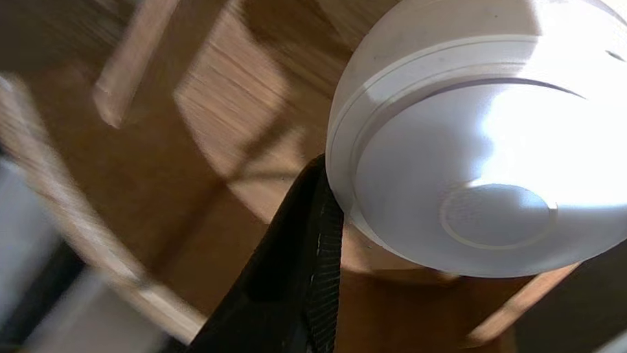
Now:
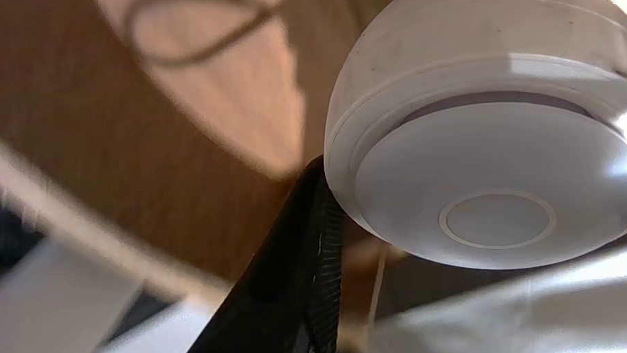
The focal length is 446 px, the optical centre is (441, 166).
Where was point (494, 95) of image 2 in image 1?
moved
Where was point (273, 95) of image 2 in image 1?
hidden
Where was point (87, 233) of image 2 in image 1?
out of view
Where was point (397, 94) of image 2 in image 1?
moved
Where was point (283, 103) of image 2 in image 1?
hidden
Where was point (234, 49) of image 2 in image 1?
hidden
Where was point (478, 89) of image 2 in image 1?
moved
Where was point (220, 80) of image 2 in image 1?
hidden
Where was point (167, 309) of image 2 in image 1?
out of view
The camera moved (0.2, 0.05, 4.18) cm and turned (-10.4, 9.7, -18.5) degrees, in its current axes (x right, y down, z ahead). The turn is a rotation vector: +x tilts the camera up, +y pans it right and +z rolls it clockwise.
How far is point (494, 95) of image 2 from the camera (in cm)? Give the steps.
Match in image 1: it moved, so can't triangulate
Depth by eye: about 7.4 cm
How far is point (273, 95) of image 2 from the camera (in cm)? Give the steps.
Match in image 1: hidden, so can't triangulate
Depth by eye: about 28.5 cm
